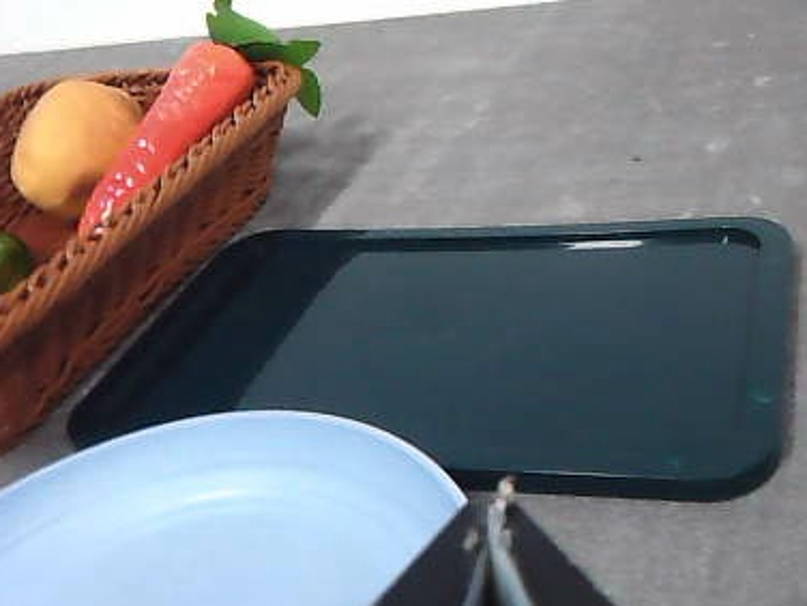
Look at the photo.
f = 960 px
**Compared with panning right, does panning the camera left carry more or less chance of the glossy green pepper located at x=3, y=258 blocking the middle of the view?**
More.

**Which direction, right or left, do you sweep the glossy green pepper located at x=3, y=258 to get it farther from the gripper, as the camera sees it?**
Left.

